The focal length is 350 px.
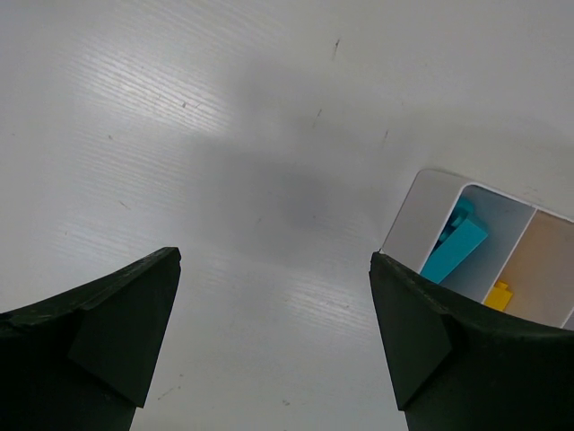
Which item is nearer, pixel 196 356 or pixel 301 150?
pixel 301 150

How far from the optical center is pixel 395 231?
33.1 cm

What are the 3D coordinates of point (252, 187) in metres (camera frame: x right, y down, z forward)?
(-0.030, -0.028, 0.311)

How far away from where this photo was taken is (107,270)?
316 millimetres

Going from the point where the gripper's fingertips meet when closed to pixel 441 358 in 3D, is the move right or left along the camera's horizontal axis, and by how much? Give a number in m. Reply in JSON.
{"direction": "right", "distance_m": 0.041}

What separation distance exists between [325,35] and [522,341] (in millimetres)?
284

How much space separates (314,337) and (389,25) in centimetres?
29.7

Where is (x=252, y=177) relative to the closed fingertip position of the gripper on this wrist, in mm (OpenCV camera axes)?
(-24, -53, 159)

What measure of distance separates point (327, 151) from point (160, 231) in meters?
0.163

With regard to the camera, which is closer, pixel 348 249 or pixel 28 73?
pixel 28 73

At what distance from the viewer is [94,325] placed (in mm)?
86

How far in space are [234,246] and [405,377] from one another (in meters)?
0.237

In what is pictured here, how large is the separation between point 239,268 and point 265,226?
4.7cm

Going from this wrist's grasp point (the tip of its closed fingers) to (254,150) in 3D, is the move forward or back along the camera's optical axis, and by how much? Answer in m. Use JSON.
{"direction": "forward", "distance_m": 0.152}

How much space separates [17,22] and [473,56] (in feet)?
1.187

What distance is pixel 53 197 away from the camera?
29.2cm

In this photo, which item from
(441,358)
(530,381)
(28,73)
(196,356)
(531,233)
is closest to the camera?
(530,381)

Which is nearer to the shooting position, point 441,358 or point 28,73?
point 441,358

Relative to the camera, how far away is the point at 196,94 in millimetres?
283

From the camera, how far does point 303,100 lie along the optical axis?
29.5 centimetres

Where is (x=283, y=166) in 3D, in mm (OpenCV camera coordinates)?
(-3, -46, 309)

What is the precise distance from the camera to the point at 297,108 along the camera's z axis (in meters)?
0.296

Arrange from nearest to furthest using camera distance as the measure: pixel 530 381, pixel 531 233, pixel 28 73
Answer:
pixel 530 381 → pixel 28 73 → pixel 531 233

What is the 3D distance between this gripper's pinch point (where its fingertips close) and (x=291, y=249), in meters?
0.184

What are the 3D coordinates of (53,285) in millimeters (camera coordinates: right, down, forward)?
(-210, 60, 314)

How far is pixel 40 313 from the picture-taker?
0.255 ft

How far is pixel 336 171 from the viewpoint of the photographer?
316mm
